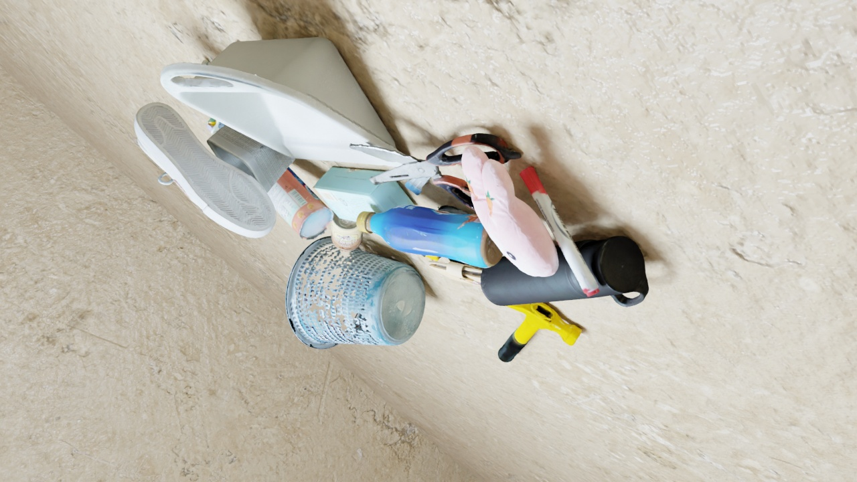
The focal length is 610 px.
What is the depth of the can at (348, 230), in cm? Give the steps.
Edge pixels: (334, 215), (357, 248)
Physical span across the view ≈ 7.1 cm
Apparent span = √((357 − 334)² + (248 − 215)²) = 40 px
Distance from the camera = focal length × physical span / apparent span = 610 × 7.1 / 40 = 108.3 cm
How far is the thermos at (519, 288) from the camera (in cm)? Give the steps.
Edge pixels: (481, 270), (645, 270)
Physical span across the view ≈ 19.4 cm
Apparent span = 645 − 481 = 164 px
Distance from the camera = focal length × physical span / apparent span = 610 × 19.4 / 164 = 72.2 cm
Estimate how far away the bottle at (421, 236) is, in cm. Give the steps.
Edge pixels: (358, 226), (501, 254)
Physical span across the view ≈ 19.2 cm
Apparent span = √((501 − 358)² + (254 − 226)²) = 146 px
Distance from the camera = focal length × physical span / apparent span = 610 × 19.2 / 146 = 80.2 cm
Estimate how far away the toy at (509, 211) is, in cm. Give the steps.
Edge pixels: (462, 150), (550, 276)
Physical span across the view ≈ 16.0 cm
Apparent span = √((550 − 462)² + (276 − 150)²) = 154 px
Distance from the camera = focal length × physical span / apparent span = 610 × 16.0 / 154 = 63.4 cm
